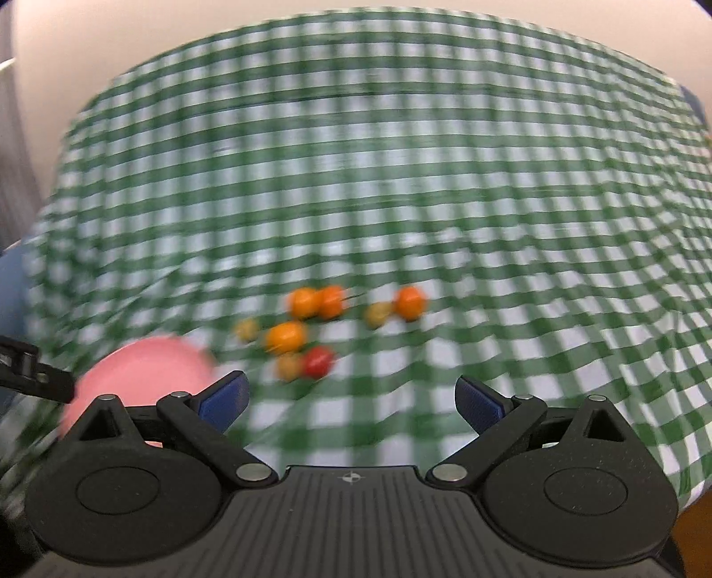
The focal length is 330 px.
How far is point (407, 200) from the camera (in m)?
0.547
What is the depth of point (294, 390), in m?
0.315
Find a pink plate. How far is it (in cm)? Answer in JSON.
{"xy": [149, 368], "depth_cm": 33.3}
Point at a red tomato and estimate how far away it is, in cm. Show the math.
Location: (320, 358)
Endpoints: (311, 377), (324, 346)
Span in pixels = sqrt((324 - 311)**2 + (377 - 346)**2) = 34 px
Real span ~ 3.4 cm
Depth = focal length * real span / span in pixels = 330 * 3.4 / 34 = 33.0 cm
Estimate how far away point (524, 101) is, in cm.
52.3
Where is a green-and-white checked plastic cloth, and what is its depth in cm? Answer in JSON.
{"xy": [520, 171], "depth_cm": 52.4}
